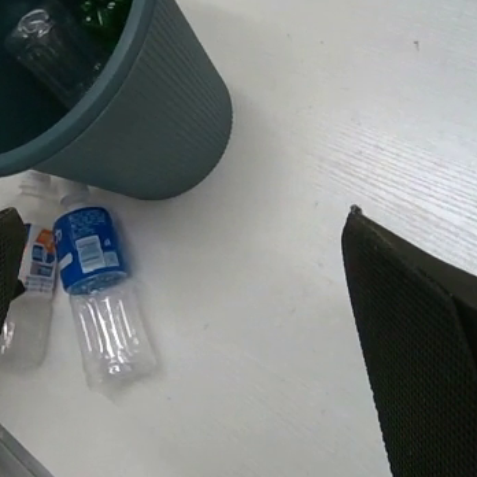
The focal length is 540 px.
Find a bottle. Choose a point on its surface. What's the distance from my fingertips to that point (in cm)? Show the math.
Where the fingertips would meet: pixel (180, 221), depth ~ 14.9 cm
Bottle: pixel (95, 276), depth ~ 50.2 cm
Ahead = object depth - fingertip depth = 50.2 - 14.9 = 35.3 cm
Right of the fingertips ~ -9.5 cm
Down from the fingertips ~ 9.0 cm
Distance = sqrt(ahead**2 + right**2 + down**2) = sqrt(35.3**2 + (-9.5)**2 + 9.0**2) = 37.6 cm
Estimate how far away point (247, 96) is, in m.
0.552
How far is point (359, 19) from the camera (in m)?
0.528
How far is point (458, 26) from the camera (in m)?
0.489
